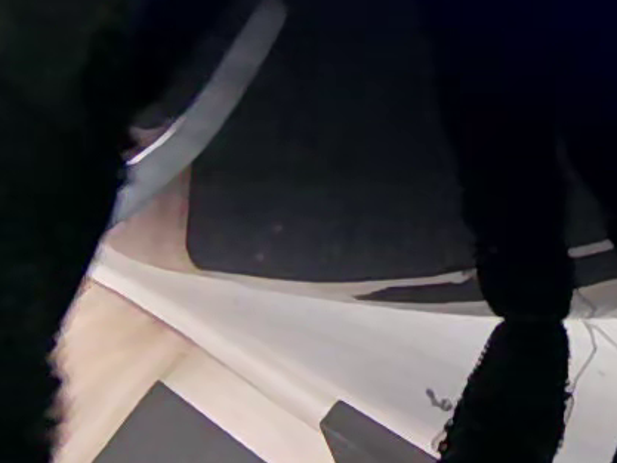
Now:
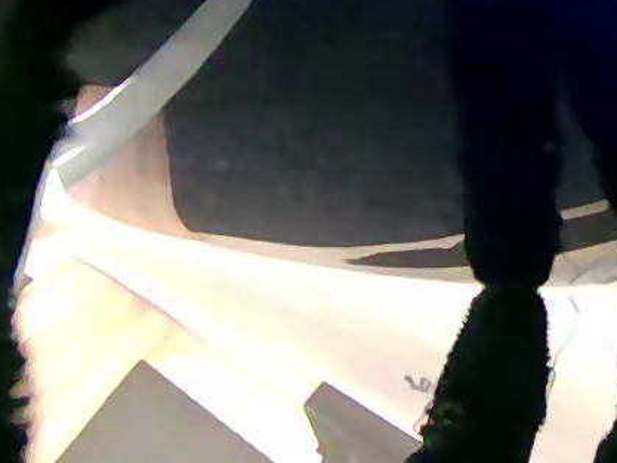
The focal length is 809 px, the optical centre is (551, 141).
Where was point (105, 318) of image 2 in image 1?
[122, 339]
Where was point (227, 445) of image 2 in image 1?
out of view
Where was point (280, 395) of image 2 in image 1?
[296, 414]
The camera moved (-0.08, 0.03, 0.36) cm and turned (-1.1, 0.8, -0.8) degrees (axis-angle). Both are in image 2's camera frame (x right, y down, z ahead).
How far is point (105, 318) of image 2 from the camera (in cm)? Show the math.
Match in image 1: (122, 339)
Lens distortion: small
Without the rotation = (122, 339) rotated by (1.1, -0.8, 0.8) degrees = (107, 318)
Shift in x = 107 - 105 = 2 px, too small to triangulate
Depth by eye: about 73.3 cm
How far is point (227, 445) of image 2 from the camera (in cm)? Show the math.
Match in image 1: out of view, so can't triangulate
Depth by eye: about 60.2 cm
